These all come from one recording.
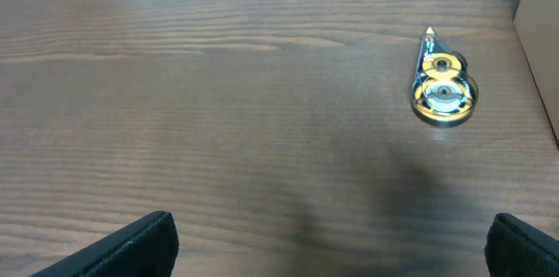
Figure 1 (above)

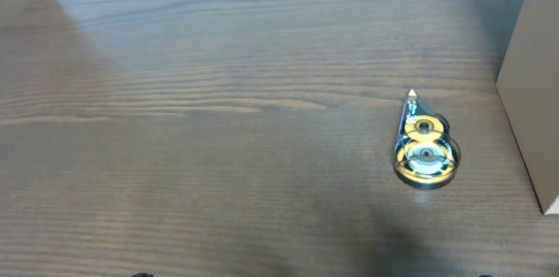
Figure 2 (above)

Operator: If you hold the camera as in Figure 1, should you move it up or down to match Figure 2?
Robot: up
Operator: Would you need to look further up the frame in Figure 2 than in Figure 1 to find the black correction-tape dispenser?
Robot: no
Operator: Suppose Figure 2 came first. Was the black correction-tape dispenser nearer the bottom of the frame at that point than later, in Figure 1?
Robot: yes
